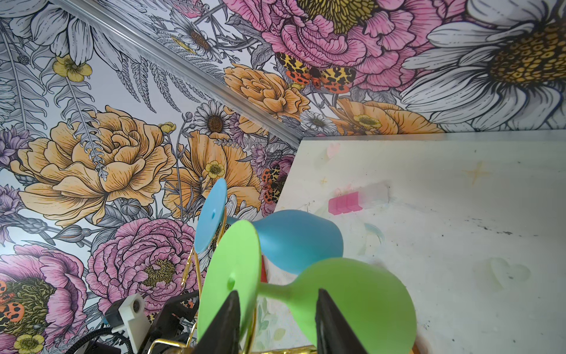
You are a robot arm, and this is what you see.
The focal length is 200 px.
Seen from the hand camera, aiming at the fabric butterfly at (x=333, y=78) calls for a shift up.
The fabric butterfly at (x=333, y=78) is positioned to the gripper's right.
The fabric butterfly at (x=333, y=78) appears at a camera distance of three hundred eighty-one millimetres.
